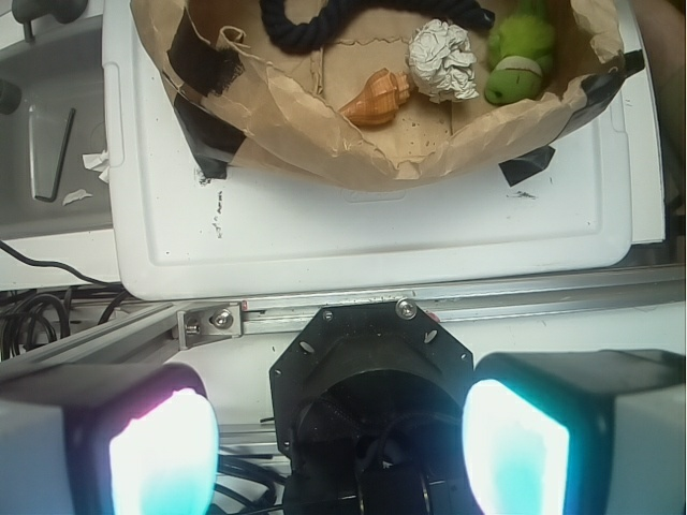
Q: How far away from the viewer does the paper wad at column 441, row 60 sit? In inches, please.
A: That's 9.0 inches.
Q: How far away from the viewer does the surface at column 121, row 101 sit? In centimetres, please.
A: Roughly 27.8 centimetres from the viewpoint.
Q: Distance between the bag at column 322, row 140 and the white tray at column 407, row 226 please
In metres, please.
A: About 0.132 metres apart.
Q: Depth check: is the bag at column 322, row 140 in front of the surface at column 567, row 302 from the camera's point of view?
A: yep
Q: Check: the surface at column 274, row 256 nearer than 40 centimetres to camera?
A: yep
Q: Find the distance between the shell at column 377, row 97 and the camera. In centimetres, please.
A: Maybe 25.2 centimetres.
